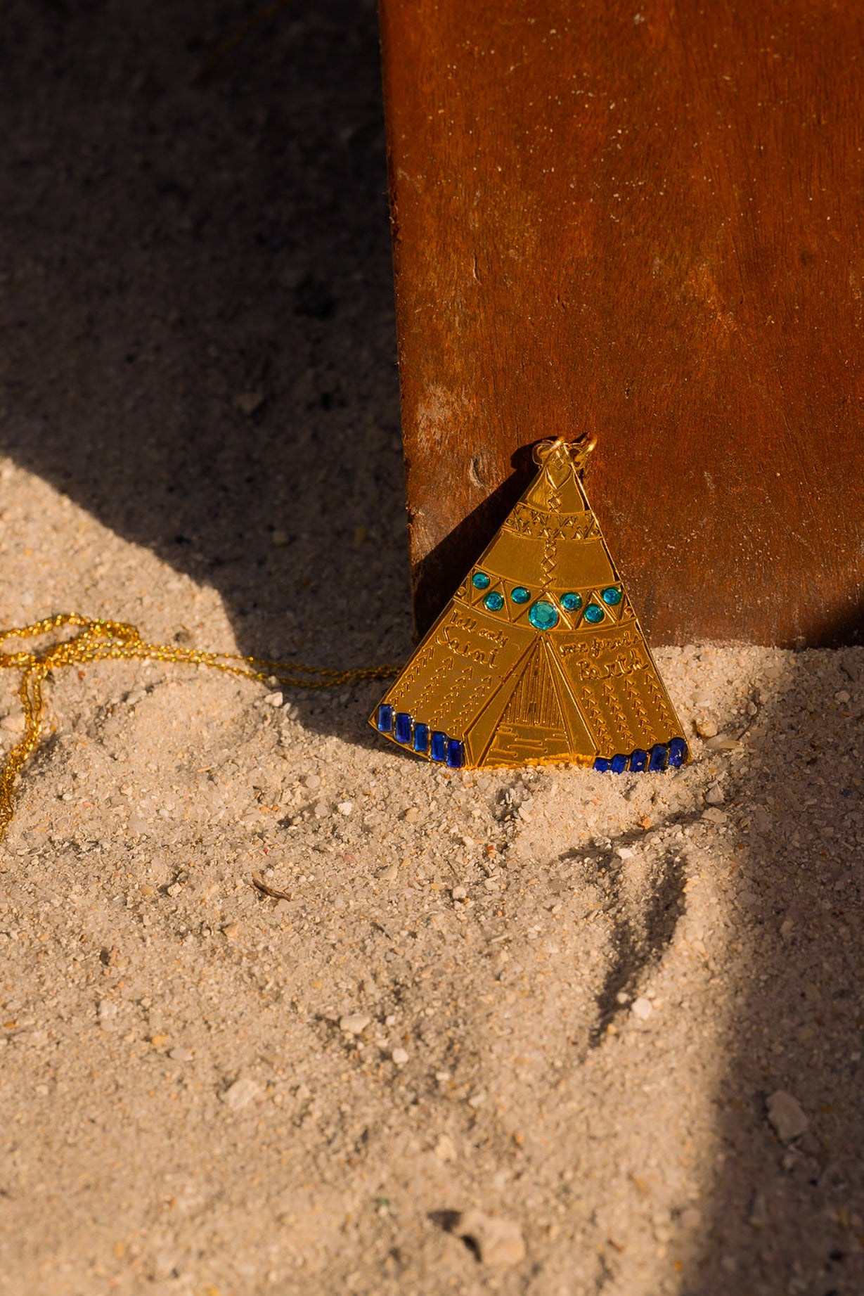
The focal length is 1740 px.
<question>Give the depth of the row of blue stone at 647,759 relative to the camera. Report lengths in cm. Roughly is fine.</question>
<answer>Roughly 27 centimeters.</answer>
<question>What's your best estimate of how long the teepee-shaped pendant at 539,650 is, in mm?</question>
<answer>Looks like 50 millimeters.</answer>
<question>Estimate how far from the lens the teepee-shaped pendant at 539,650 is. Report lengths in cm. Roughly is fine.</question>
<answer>It's 26 centimeters away.</answer>
